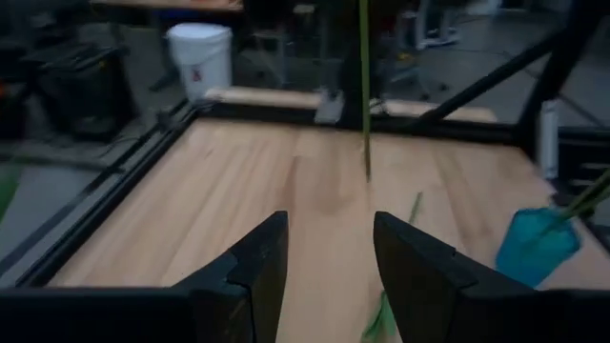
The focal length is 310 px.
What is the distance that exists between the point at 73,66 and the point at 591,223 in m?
2.548

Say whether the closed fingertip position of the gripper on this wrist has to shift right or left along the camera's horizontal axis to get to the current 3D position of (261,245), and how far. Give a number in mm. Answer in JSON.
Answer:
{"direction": "left", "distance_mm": 21}

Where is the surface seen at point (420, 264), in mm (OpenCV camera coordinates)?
(27, 21, 72)

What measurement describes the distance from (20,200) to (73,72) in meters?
0.833

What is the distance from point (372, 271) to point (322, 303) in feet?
0.268

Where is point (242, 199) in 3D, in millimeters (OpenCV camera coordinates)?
(-106, 42, 509)

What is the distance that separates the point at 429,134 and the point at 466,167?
0.390 ft

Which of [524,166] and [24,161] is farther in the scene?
[24,161]

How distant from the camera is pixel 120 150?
2171mm

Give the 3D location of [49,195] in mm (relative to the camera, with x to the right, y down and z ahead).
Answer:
(-1488, 124, 1761)

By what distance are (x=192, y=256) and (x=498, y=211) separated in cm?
48.0

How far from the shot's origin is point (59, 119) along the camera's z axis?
2203mm

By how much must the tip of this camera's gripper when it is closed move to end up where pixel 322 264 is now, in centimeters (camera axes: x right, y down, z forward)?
(1.1, 10.1, 30.1)

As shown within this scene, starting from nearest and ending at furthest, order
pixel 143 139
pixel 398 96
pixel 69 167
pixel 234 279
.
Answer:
pixel 234 279 < pixel 69 167 < pixel 143 139 < pixel 398 96

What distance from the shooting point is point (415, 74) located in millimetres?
3260

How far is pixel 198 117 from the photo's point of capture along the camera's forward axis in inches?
28.69

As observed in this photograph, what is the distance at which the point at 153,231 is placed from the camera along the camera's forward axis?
44.8cm

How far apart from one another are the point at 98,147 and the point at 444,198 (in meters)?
2.402

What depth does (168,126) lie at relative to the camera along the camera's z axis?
656 mm

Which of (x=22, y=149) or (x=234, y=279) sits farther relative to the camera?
(x=22, y=149)

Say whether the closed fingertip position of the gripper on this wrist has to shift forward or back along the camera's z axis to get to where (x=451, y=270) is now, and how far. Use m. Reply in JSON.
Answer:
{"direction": "back", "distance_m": 0.044}

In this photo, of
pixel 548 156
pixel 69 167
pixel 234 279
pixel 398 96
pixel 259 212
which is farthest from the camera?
pixel 398 96

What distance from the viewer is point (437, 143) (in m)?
0.673

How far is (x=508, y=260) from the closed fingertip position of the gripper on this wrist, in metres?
0.388

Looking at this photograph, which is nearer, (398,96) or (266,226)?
(266,226)

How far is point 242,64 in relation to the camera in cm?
347.6

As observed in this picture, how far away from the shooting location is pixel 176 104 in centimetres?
278.8
